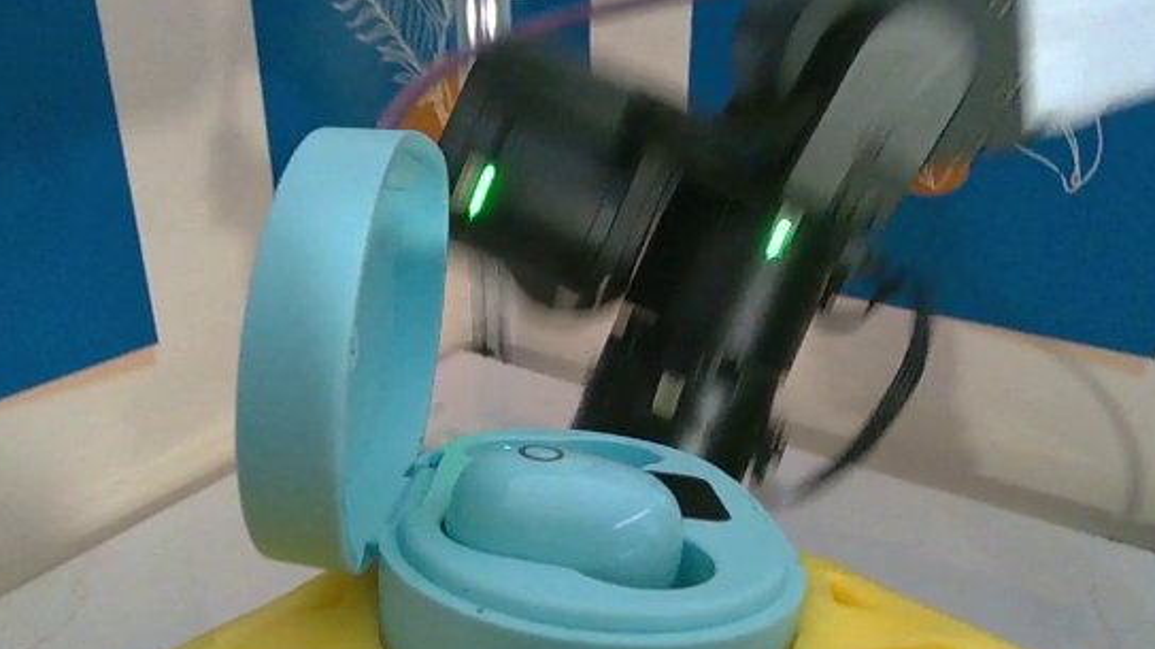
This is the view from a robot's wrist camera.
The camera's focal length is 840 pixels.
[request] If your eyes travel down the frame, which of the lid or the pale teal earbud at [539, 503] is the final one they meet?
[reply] the pale teal earbud
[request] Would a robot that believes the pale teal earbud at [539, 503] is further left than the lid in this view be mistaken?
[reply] yes
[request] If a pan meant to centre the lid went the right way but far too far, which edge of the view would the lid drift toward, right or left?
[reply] right
